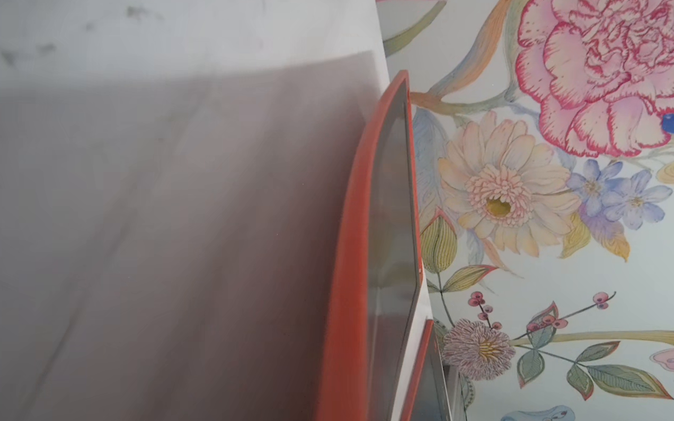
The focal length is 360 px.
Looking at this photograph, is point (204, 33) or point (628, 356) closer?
point (204, 33)

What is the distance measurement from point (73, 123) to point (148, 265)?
1.06 inches

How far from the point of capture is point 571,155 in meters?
0.302

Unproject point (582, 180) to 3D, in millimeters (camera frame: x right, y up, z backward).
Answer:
(216, 24, -306)

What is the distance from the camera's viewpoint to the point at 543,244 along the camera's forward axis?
338 millimetres

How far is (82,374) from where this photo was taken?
0.060 m

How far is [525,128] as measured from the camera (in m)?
0.308

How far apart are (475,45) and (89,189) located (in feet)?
1.008

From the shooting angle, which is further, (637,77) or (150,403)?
(637,77)

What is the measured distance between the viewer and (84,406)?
6.0 cm

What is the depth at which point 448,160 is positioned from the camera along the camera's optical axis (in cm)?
34.2

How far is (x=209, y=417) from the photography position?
0.081 m

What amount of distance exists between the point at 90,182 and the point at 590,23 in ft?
1.086

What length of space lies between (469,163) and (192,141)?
29.6 cm

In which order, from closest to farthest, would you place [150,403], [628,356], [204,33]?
[150,403] → [204,33] → [628,356]

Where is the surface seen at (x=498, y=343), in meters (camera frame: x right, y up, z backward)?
(0.191, -0.149, -0.401)

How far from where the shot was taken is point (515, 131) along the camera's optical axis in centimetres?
31.1

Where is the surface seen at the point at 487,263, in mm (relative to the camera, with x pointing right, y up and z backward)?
(160, -54, -367)

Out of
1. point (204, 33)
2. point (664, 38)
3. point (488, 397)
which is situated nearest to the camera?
point (204, 33)

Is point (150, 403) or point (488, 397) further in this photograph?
point (488, 397)

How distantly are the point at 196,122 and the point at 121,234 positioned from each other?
0.105ft

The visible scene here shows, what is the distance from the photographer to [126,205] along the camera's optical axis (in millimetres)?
71

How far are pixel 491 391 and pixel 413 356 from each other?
0.262 metres
